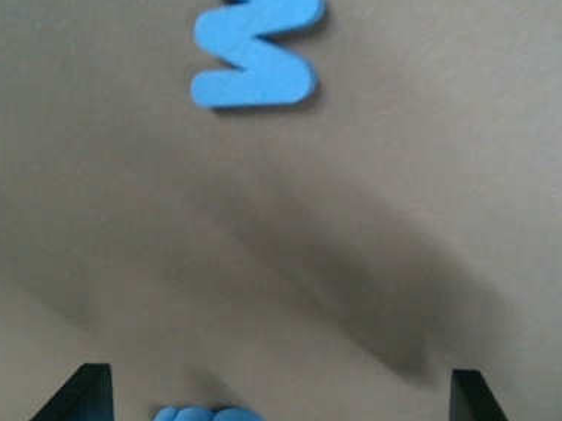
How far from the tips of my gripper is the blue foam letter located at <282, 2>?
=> 10.8 cm
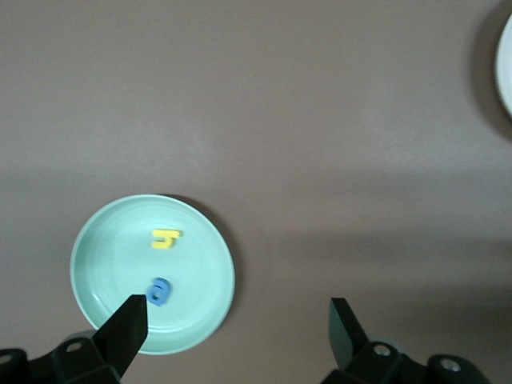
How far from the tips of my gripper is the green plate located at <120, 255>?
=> 28.3 cm
